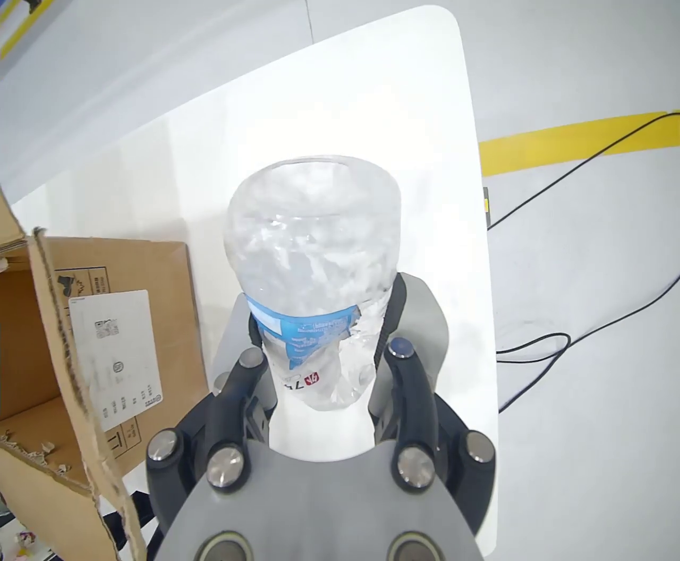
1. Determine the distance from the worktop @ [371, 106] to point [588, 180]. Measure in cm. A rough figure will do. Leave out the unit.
80
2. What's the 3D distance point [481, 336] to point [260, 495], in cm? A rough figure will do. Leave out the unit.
24
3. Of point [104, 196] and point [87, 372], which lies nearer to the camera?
point [87, 372]
